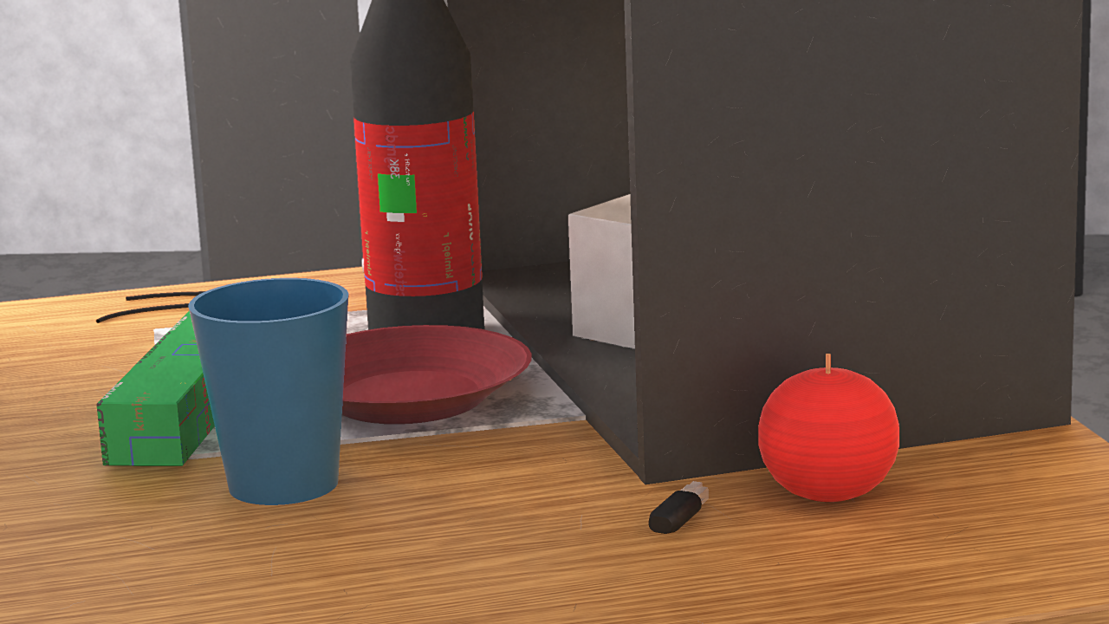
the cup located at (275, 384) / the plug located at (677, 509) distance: 8.6 inches
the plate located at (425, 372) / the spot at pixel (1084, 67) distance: 116.8 inches
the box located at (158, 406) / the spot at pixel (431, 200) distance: 9.7 inches
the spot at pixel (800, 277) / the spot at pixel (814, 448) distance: 4.2 inches
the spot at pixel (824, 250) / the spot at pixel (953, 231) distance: 3.0 inches
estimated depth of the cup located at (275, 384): 45.3 inches
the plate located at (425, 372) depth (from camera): 53.7 inches
